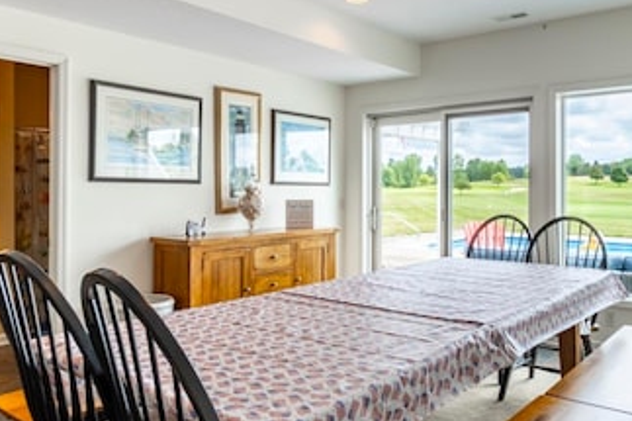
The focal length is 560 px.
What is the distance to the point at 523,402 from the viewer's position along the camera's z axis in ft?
10.1

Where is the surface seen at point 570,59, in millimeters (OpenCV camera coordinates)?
(1983, -1171, 4073)

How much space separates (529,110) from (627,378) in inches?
108

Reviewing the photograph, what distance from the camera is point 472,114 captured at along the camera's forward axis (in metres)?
4.78

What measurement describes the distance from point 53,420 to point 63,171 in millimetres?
2418

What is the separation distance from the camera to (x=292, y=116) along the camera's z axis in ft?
16.4

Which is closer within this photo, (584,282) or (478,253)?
(584,282)

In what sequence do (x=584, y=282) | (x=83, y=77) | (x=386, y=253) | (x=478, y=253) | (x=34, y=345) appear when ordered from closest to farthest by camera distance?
(x=34, y=345) → (x=584, y=282) → (x=83, y=77) → (x=478, y=253) → (x=386, y=253)

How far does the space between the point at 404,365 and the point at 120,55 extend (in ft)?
10.4

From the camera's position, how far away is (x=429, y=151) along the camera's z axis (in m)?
5.16

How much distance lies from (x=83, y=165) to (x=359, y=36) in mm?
2201

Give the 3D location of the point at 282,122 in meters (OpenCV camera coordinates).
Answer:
(-0.27, -0.78, 4.93)

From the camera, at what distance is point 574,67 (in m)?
4.06

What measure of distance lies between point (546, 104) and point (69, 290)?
366 cm

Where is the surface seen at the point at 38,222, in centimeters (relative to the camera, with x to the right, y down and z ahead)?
(-213, 8, 462)

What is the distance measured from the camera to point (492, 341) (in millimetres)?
1851

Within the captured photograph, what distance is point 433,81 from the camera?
16.1 ft

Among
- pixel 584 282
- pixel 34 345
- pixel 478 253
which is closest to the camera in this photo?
pixel 34 345

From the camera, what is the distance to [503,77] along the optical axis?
4459 millimetres

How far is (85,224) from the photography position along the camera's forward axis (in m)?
3.76

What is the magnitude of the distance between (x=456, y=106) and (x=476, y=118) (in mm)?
204

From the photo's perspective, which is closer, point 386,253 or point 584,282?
point 584,282
